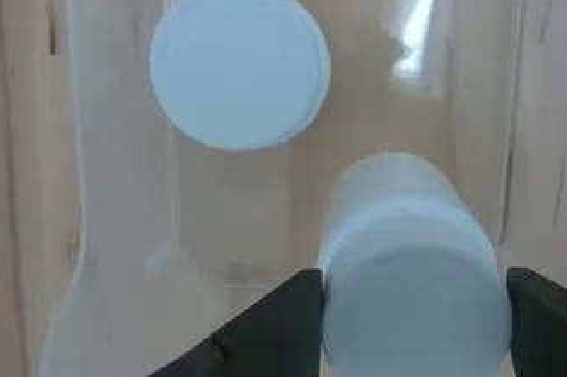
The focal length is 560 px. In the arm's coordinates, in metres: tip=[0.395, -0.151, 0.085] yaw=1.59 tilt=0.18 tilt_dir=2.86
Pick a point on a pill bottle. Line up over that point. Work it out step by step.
Pill bottle: at (410, 302)
Spot straight below the gripper: (415, 288)
Offset right in the image ~ -0.002 m
Offset up in the image ~ 0.000 m
Image right, in the arm's axes = (cos(yaw), sin(yaw)) = (cos(1.59), sin(1.59)) = (-0.019, 1.000)
Image up, in the arm's axes = (-sin(yaw), cos(yaw)) = (-1.000, -0.019)
Move = offset right * image right + offset up * image up = -0.002 * (-0.019, 1.000) + 0.000 * (-1.000, -0.019) = (0.000, -0.002) m
New position = tip + move = (0.395, -0.151) + (0.000, -0.002) = (0.395, -0.153) m
Length of the move = sqrt(0.000**2 + (-0.002)**2) = 0.002 m
Already lined up (within 0.02 m)? 0.002 < 0.02, so yes
